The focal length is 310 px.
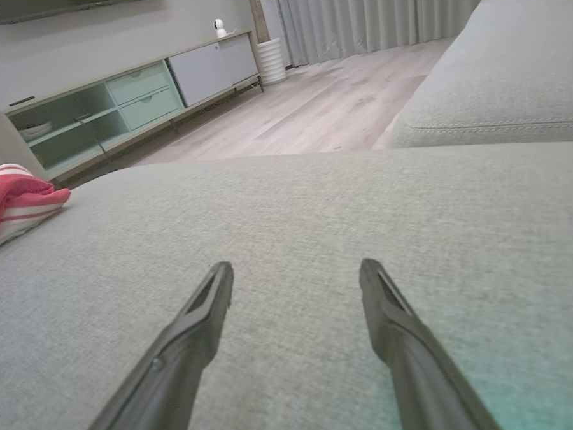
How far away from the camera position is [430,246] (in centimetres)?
13.3

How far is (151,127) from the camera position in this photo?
6.793ft

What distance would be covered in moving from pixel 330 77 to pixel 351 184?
275.1 cm

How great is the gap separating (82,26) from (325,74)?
1.82 meters

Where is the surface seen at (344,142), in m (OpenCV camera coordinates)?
(0.249, -0.307, 1.371)

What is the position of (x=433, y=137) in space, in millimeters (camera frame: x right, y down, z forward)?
(181, -95, 392)

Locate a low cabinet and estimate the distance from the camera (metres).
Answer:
(106, 112), 1.860 metres

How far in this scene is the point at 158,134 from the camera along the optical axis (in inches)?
98.14

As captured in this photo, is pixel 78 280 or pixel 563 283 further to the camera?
pixel 78 280

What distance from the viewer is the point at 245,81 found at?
274.6 centimetres

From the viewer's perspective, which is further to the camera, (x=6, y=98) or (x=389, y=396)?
(x=6, y=98)

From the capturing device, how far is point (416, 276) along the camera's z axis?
0.12 metres

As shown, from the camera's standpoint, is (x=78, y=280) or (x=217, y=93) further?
(x=217, y=93)

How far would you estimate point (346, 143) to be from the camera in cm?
135.4

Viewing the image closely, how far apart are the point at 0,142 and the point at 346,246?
2.13 m

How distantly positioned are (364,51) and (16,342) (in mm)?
3808

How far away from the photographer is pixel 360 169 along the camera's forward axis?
232 mm

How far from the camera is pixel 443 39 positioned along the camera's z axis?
9.650 ft
